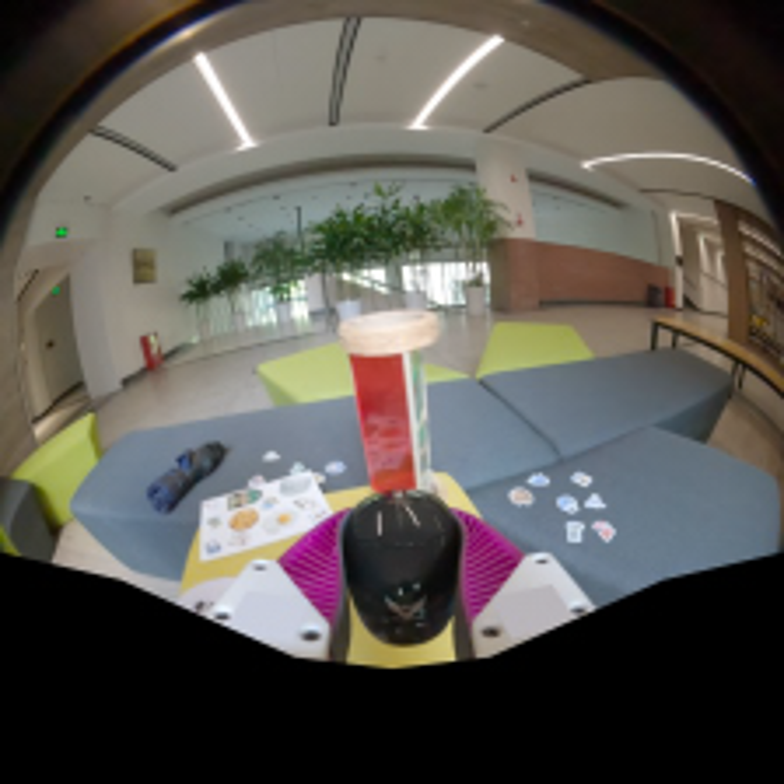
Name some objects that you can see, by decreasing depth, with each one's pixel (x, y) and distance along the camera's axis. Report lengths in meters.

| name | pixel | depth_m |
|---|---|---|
| green potted plant | [278, 264] | 5.339 |
| green potted plant | [229, 281] | 5.279 |
| green potted plant | [197, 292] | 5.136 |
| green potted plant | [421, 229] | 3.641 |
| green potted plant | [467, 218] | 3.632 |
| green potted plant | [337, 250] | 3.486 |
| green ottoman | [512, 344] | 1.259 |
| green ottoman | [323, 372] | 1.137 |
| small white sticker | [519, 495] | 0.447 |
| small white sticker | [575, 530] | 0.352 |
| red canister | [383, 348] | 0.281 |

